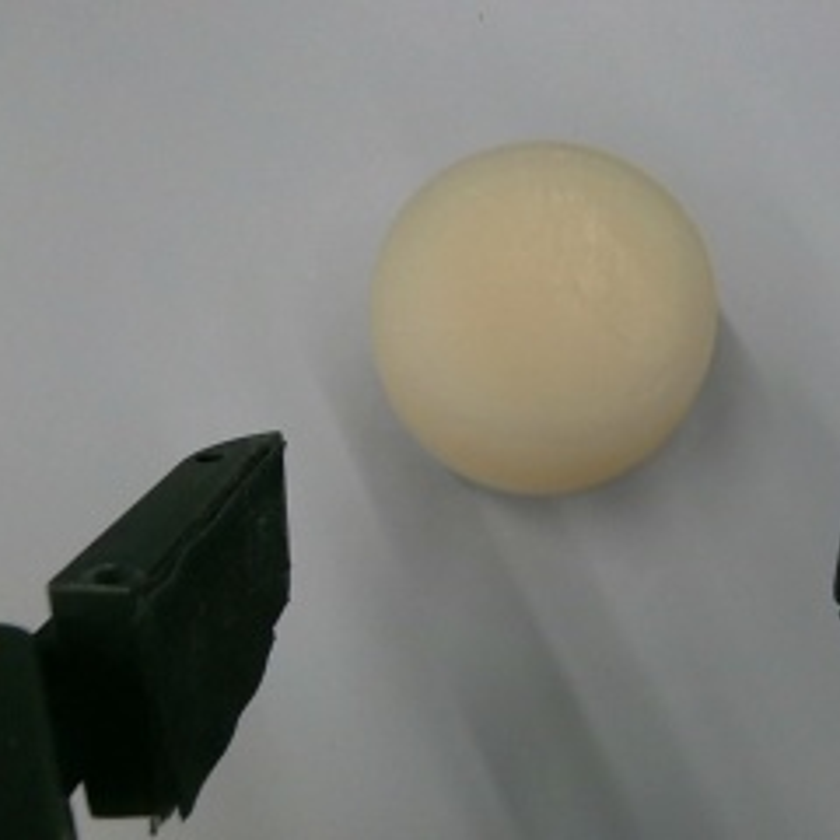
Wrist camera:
[INFO] the round cream-coloured soap width estimate: 6 cm
